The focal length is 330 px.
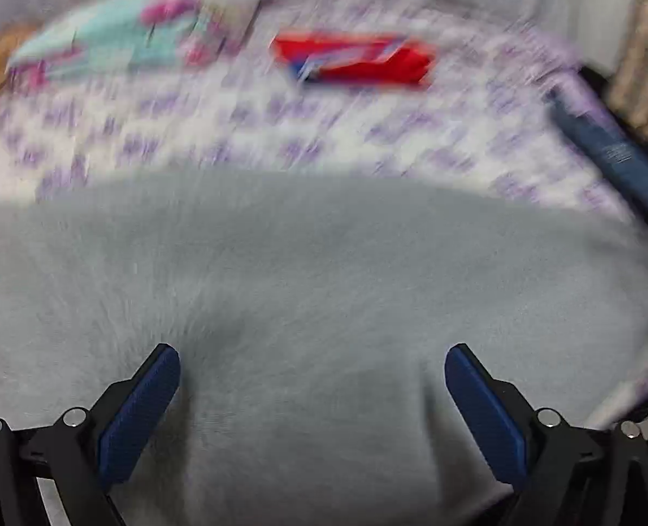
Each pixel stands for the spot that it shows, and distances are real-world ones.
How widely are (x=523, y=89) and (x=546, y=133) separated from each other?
28.7 cm

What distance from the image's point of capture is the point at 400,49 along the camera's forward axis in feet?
1.493

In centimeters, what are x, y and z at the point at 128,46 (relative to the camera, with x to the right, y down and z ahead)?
(-30.0, -33.5, 37.1)

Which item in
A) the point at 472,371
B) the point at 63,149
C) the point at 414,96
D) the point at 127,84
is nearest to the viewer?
the point at 472,371

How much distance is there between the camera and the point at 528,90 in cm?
64.8

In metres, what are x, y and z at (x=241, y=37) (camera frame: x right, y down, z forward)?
(-0.128, -0.358, 0.432)

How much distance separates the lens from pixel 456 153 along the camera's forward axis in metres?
0.337

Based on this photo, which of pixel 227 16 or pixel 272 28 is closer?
pixel 227 16

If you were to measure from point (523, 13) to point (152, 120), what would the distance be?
107.7 centimetres

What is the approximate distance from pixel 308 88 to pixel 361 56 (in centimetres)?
11.8

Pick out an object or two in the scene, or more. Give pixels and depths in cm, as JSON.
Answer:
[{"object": "pillow", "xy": [134, 30], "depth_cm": 36.0}]

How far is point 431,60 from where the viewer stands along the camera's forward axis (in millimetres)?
455

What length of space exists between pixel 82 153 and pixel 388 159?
11.75 inches

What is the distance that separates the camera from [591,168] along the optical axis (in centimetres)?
41.6

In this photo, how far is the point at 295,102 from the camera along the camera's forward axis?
1.183ft

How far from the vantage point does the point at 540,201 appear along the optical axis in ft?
0.980

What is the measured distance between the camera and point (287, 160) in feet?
0.905

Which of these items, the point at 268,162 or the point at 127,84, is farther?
the point at 127,84
